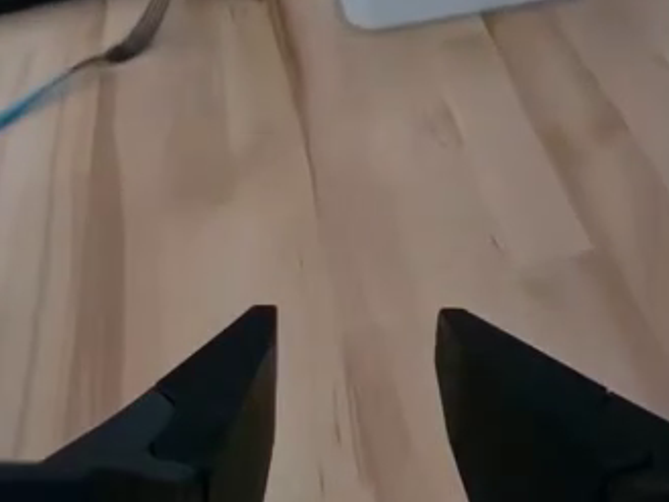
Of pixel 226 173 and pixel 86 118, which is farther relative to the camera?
pixel 86 118

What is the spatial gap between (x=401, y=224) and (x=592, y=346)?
11.4 cm

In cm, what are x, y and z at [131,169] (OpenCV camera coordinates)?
(-13.0, -5.2, 41.3)

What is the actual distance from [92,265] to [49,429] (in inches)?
3.80

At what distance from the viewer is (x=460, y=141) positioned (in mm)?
393

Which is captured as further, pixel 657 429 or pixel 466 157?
pixel 466 157

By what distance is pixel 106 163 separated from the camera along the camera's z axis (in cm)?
41.8

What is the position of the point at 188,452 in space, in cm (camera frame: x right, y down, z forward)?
(-1.4, 1.9, 6.1)

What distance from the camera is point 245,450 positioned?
75 millimetres

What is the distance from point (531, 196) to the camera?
0.362 meters

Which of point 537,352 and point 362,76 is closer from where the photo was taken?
point 537,352

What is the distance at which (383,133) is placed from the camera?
404mm

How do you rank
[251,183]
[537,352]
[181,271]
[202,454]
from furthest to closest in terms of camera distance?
[251,183], [181,271], [537,352], [202,454]

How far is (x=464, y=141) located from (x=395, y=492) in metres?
0.208

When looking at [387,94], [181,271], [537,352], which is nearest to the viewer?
[537,352]

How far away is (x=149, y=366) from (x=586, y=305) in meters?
0.214

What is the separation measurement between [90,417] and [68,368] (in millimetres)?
32

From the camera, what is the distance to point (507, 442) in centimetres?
8.0

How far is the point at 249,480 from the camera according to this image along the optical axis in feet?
0.260

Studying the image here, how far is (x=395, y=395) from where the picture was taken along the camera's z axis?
30.3cm

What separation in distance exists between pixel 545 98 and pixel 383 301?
0.174 metres

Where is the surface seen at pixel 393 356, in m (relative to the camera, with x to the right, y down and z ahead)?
(0.027, 0.050, 0.315)

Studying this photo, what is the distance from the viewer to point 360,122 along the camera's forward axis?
0.413 metres
